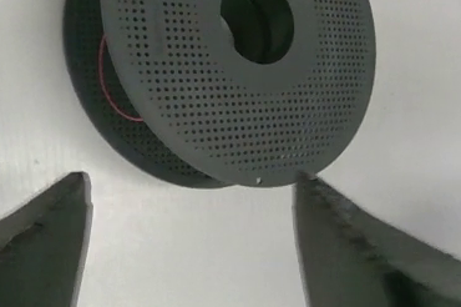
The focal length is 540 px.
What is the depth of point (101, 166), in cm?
32.7
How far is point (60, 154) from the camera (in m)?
0.32
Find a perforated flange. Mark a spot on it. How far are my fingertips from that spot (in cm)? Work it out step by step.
Where the fingertips would meet: pixel (190, 196), depth ≈ 14.9 cm
Perforated flange: pixel (227, 102), depth ≈ 29.8 cm
Ahead = object depth - fingertip depth = 29.8 - 14.9 = 14.9 cm
Right of the fingertips ≈ 1.9 cm
Down from the fingertips ≈ -3.3 cm
Total distance = √(ahead² + right² + down²) = √(14.9² + 1.9² + (-3.3)²) = 15.4 cm
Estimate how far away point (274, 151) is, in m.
0.31
